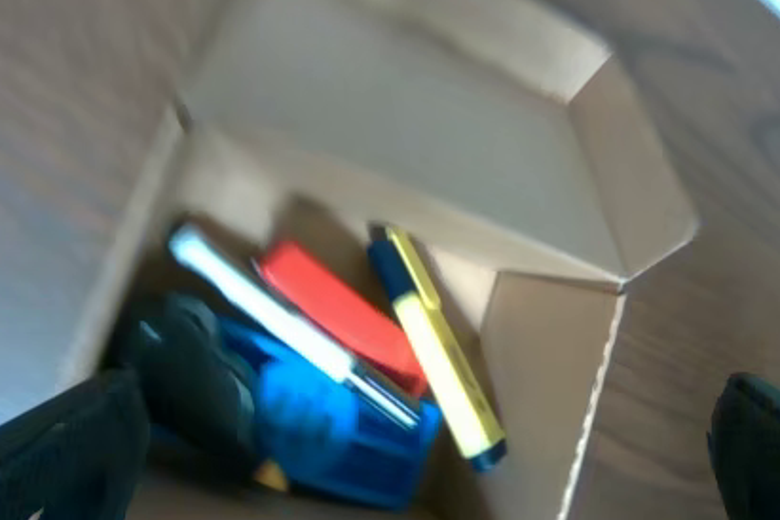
[request] In this wrist-cam shot, is the red marker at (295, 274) on the left or the right side of the fingers? Reply in plain English.
[reply] Relative to the end effector, the red marker falls on the left.
[request] In the wrist view, how should the gripper be shifted to sit in line with the blue package? Reply in plain English.
[reply] The lateral and vertical move bringing the gripper in line with the blue package is 3.8 centimetres to the left and 16.0 centimetres down.
[request] How far must the fingertips go to be at the box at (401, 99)? Reply in plain English.
[reply] The gap from the gripper tips to the box is around 19.0 centimetres.
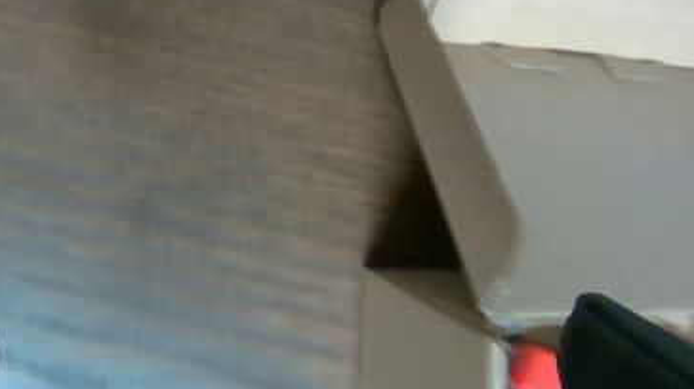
[request] In this wrist-cam shot, is the box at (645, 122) on the left or the right side of the fingers? Reply in plain English.
[reply] Relative to the end effector, the box falls on the right.
